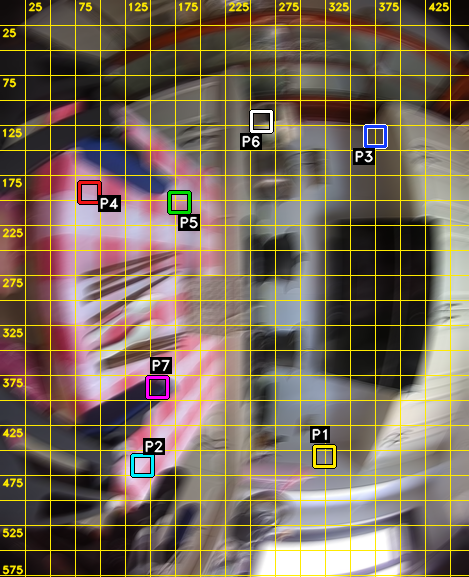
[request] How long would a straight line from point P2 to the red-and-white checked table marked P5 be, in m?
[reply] 0.603 metres
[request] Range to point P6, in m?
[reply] 0.865 metres
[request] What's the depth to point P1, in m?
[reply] 1.229 metres
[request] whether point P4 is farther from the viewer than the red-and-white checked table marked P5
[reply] No
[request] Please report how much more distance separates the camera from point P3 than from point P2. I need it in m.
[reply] 0.695 metres
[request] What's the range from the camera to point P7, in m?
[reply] 0.104 metres
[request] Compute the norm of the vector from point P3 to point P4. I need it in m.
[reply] 1.663 metres
